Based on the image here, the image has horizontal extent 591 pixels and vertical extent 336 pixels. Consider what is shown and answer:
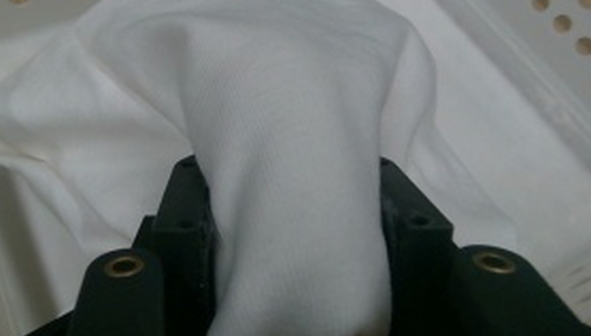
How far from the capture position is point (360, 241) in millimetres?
75

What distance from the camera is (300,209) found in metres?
0.07

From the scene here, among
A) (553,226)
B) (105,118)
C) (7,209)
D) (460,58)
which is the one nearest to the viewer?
(105,118)

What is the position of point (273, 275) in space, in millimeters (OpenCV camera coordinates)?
(-4, 17, 72)

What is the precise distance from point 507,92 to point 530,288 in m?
0.20

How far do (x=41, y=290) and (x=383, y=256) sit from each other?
0.430 feet

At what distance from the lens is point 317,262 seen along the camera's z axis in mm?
72

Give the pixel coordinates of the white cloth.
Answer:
[258,81]

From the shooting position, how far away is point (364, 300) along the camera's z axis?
0.242 feet

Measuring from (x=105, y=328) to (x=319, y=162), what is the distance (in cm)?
4.2

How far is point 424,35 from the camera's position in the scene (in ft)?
0.81

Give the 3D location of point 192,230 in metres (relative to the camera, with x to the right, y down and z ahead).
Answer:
(-0.016, 0.010, 0.072)

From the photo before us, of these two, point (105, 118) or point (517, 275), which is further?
point (105, 118)

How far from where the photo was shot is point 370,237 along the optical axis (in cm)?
7.7

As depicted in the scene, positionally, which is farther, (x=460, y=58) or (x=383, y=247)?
(x=460, y=58)

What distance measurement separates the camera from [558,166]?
22.7 centimetres

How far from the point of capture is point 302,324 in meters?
0.07

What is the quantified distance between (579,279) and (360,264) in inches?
5.76
